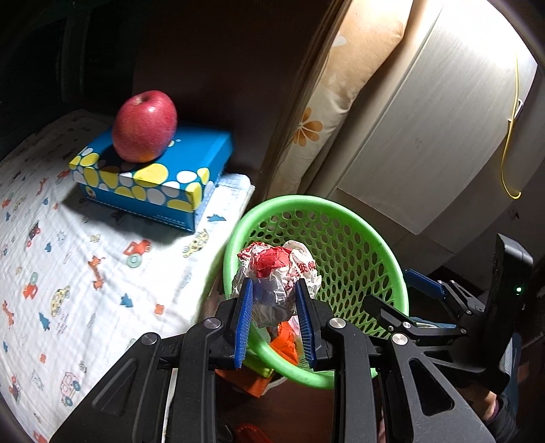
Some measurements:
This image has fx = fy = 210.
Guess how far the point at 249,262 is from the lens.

It's roughly 13.1cm from the lens.

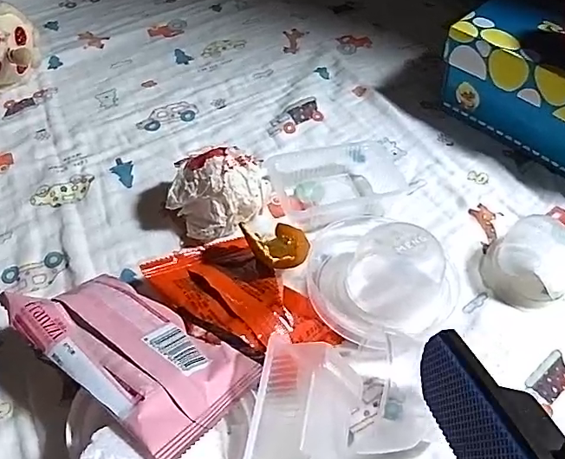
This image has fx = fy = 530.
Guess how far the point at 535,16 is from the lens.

It's roughly 41.6cm from the lens.

